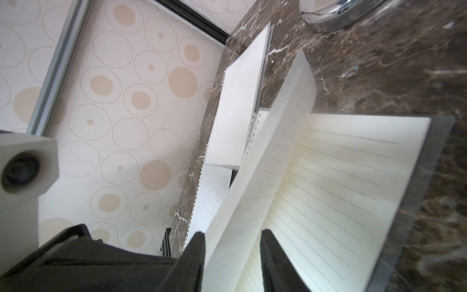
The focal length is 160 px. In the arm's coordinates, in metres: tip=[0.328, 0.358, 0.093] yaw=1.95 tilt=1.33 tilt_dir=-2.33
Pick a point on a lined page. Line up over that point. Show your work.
Lined page: at (334, 206)
Going straight down, the gripper lands at: (322, 246)
Offset right in the image ≈ 0.019 m
Offset up in the image ≈ 0.025 m
Image right, in the arm's axes = (cos(yaw), sin(yaw)) = (cos(1.95), sin(1.95)) = (-0.370, 0.929)
Image up, in the arm's axes = (-sin(yaw), cos(yaw)) = (-0.929, -0.370)
Move = offset right × image right + offset up × image up = 0.019 × (-0.370, 0.929) + 0.025 × (-0.929, -0.370) = (-0.030, 0.008) m
Goal = tip + move = (0.328, 0.358) + (-0.030, 0.008) = (0.298, 0.366) m
Length of the move = √((-0.030)² + 0.008²) = 0.031 m
Lined up before moving (within 0.02 m)? 0.031 ≥ 0.02, so no
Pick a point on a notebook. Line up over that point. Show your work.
Notebook: at (242, 75)
Going straight down, the gripper lands at: (322, 246)
Offset right in the image ≈ -0.079 m
Offset up in the image ≈ 0.309 m
Image right, in the arm's axes = (cos(yaw), sin(yaw)) = (cos(1.95), sin(1.95)) = (-0.370, 0.929)
Image up, in the arm's axes = (-sin(yaw), cos(yaw)) = (-0.929, -0.370)
Move = offset right × image right + offset up × image up = -0.079 × (-0.370, 0.929) + 0.309 × (-0.929, -0.370) = (-0.258, -0.188) m
Goal = tip + move = (0.328, 0.358) + (-0.258, -0.188) = (0.070, 0.170) m
Length of the move = √((-0.258)² + (-0.188)²) = 0.319 m
Lined up before moving (within 0.02 m)? 0.319 ≥ 0.02, so no
